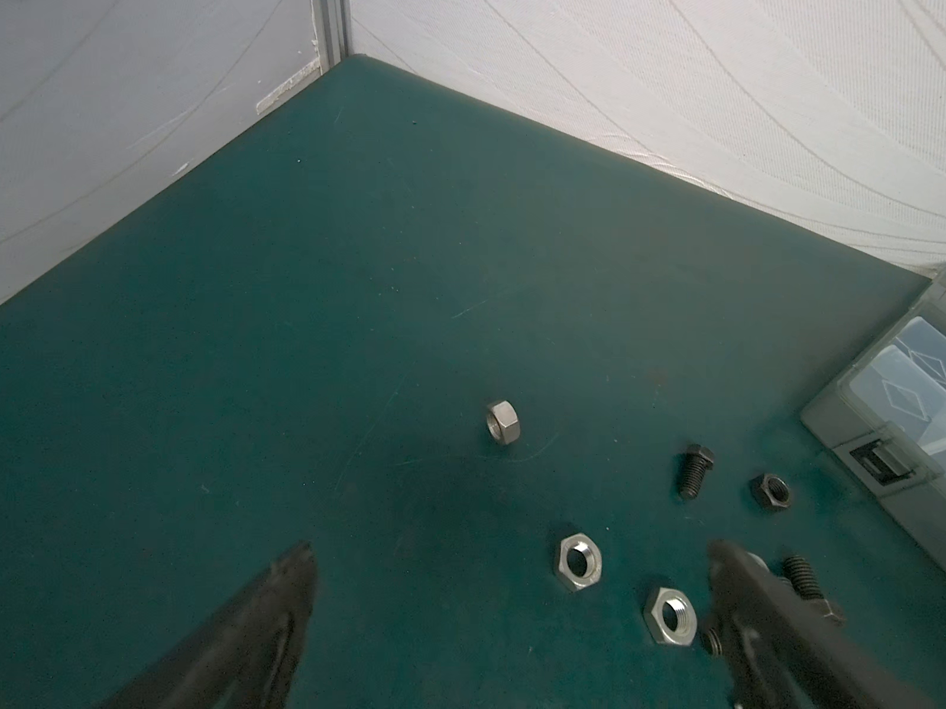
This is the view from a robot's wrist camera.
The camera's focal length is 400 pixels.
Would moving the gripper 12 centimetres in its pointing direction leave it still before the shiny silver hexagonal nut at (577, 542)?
Nope
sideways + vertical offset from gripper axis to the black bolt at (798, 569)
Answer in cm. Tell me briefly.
Shift 17.4 centimetres right and 13.2 centimetres down.
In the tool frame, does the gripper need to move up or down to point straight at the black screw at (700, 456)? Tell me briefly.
It's down.
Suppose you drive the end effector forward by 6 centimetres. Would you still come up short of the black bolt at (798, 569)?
Yep
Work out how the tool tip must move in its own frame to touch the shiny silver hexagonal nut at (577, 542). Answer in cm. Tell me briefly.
Shift 3.9 centimetres right, 10.3 centimetres down and 8.9 centimetres forward.
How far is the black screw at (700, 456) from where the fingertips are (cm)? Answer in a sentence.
Right now, the black screw at (700, 456) is 21.1 centimetres from the gripper tips.
